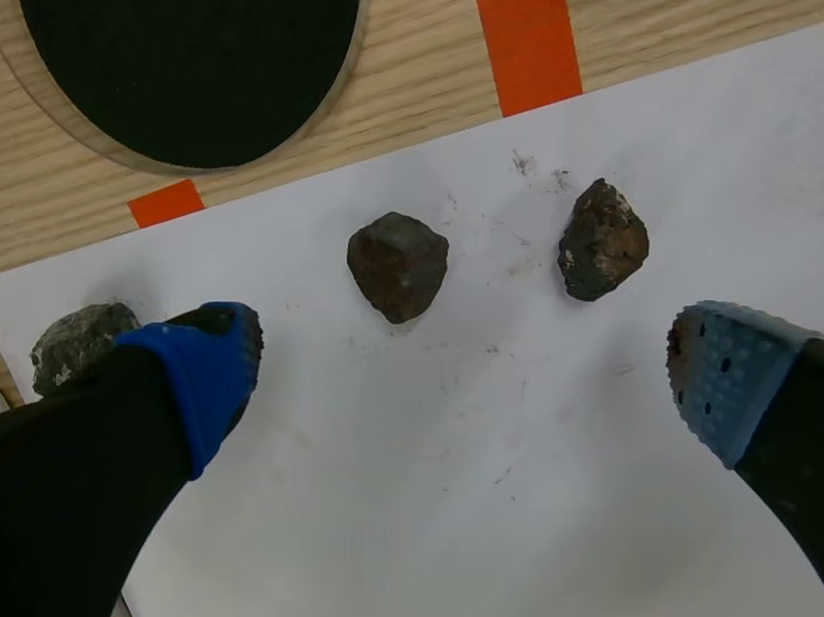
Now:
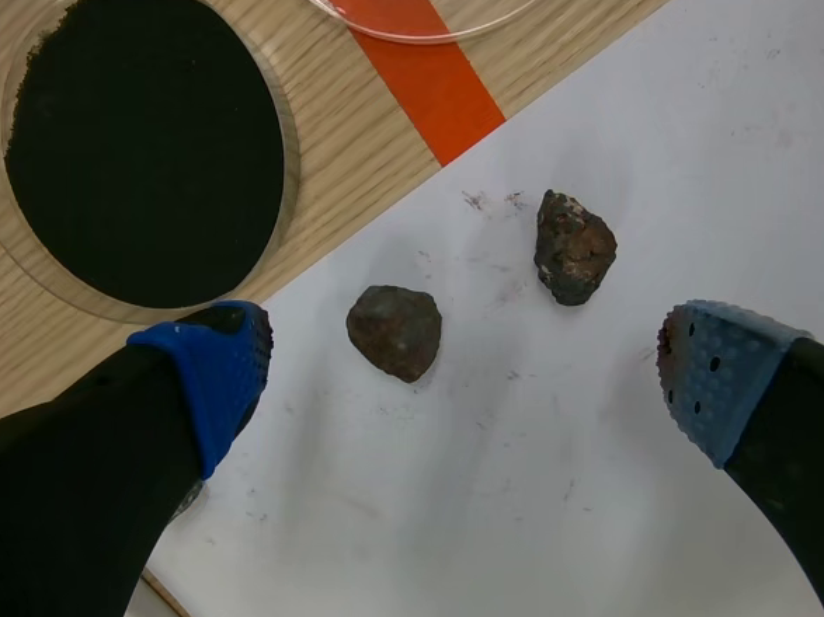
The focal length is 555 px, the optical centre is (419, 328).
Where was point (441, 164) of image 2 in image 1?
[502, 114]
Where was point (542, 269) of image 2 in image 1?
[565, 255]
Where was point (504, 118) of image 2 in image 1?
[582, 90]
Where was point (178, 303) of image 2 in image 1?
[172, 159]
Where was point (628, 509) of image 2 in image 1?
[552, 509]
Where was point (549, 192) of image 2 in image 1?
[601, 181]
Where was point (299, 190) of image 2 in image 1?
[347, 85]
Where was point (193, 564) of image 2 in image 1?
hidden
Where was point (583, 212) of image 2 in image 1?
[628, 211]
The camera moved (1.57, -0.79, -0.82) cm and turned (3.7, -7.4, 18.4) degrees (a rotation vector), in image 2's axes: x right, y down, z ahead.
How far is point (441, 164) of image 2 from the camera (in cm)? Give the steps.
Match in image 1: (502, 114)
Lens distortion: small
Without the rotation = (502, 114) rotated by (-3.7, 7.4, -18.4) degrees = (506, 124)
Shift in x = 506 - 441 = 65 px
Pixels from centre = 506 - 419 = 87 px
Depth = (focal length * move right - pixels from centre * move ahead) / shift = (555 * 1.57 - 87 * (-0.82)) / 65 = (871.35 - (-71.34)) / 65 = 942.69 / 65 = 14.5 cm
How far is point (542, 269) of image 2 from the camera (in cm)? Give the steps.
Match in image 1: (565, 255)
Lens distortion: small
Without the rotation = (565, 255) rotated by (-3.7, 7.4, -18.4) degrees = (615, 233)
Shift in x = 615 - 542 = 73 px
Pixels from centre = 615 - 419 = 196 px
Depth = (focal length * move right - pixels from centre * move ahead) / shift = (555 * 1.57 - 196 * (-0.82)) / 73 = (871.35 - (-160.72)) / 73 = 1032.07 / 73 = 14.1 cm
